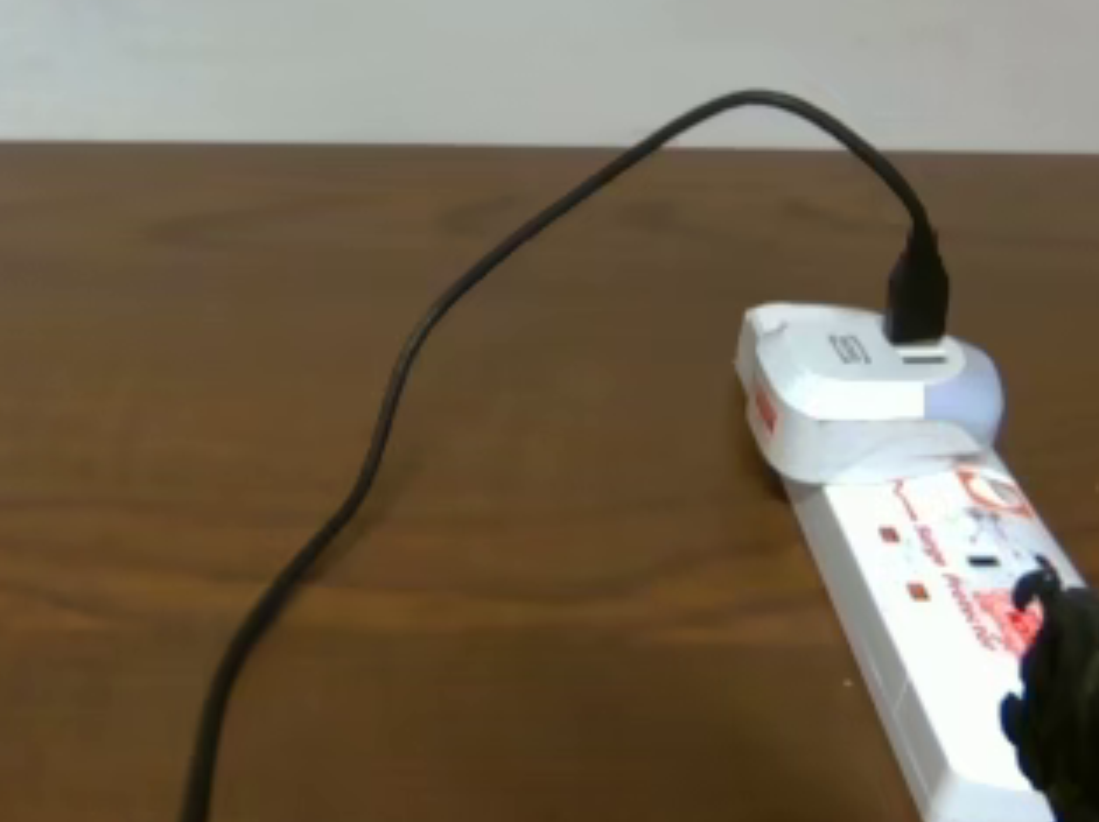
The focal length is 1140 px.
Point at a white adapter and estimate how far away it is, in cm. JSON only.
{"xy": [873, 414], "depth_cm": 32.4}
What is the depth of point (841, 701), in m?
0.299
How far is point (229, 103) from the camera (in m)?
0.604
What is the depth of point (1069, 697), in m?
0.087
